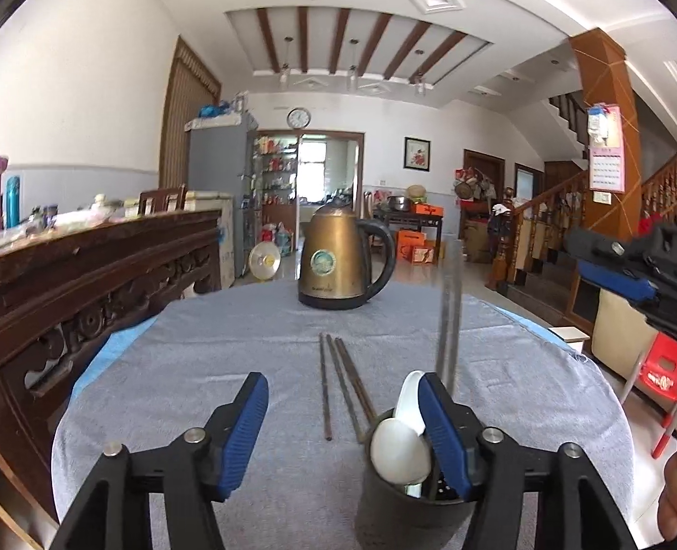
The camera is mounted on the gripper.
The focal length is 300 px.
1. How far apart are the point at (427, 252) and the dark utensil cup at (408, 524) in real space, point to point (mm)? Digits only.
4363
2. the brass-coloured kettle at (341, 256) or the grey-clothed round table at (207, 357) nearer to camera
grey-clothed round table
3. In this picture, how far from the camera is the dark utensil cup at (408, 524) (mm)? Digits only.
99
